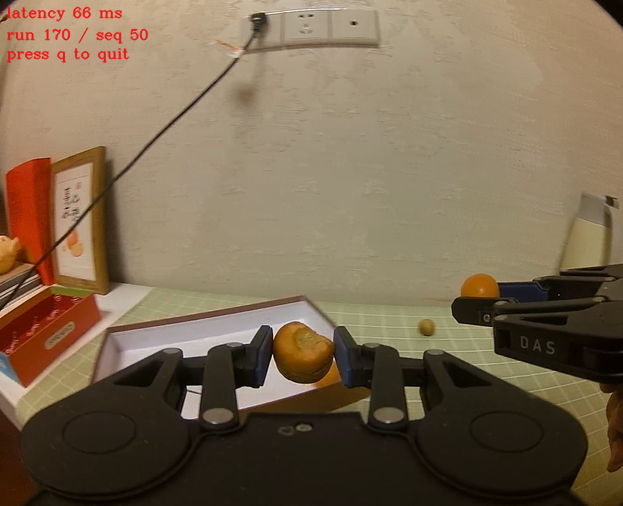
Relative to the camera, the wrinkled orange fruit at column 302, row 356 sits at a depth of five inches.
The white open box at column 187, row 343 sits sixteen inches from the camera.
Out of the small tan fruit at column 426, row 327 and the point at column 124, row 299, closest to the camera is the small tan fruit at column 426, row 327.
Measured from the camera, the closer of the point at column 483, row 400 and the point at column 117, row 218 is the point at column 483, row 400.
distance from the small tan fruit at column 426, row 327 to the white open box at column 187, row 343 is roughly fifteen inches
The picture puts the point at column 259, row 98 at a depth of eighteen inches.
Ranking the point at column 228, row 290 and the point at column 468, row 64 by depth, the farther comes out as the point at column 228, row 290.
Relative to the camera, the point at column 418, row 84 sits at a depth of sixteen inches.
